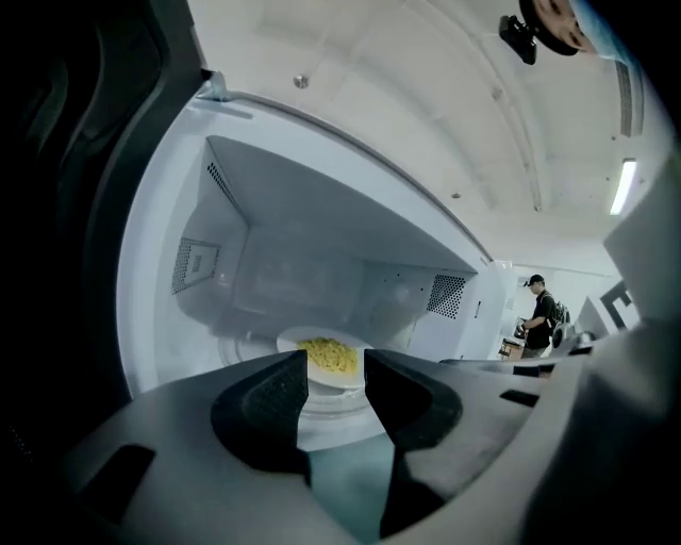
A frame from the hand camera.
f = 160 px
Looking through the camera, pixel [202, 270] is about 7 inches away.
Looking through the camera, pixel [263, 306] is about 13 inches away.
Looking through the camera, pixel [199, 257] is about 6 inches away.
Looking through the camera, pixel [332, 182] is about 3 inches away.
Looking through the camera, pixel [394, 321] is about 11 inches away.
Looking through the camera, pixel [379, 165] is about 4 inches away.
